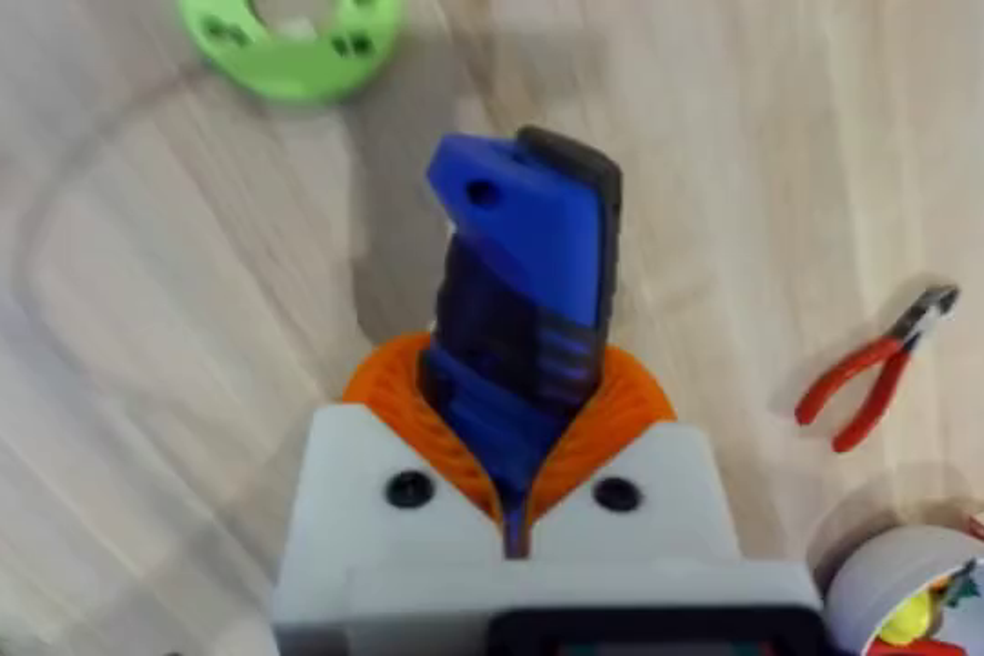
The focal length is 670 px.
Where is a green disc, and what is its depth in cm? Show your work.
Position in the image: (299, 70)
Edge pixels: (203, 51), (390, 51)
Apparent size = 390 - 203 = 187 px
Physical size ≈ 7.5 cm
Depth = focal length × physical size / apparent size = 670 × 7.5 / 187 = 26.9 cm
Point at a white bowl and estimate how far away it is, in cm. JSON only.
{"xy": [915, 554], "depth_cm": 47.1}
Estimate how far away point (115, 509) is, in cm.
35.8
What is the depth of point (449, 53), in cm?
31.2
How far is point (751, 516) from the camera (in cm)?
48.4
